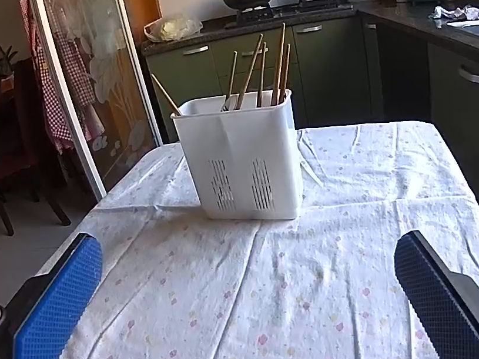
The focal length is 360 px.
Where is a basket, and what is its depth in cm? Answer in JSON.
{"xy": [241, 155], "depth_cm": 43.4}
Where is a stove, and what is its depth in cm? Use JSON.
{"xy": [258, 15], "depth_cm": 215.3}
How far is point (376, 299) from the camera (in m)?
0.312
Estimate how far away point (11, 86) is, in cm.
204.5
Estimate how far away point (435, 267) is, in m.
0.089
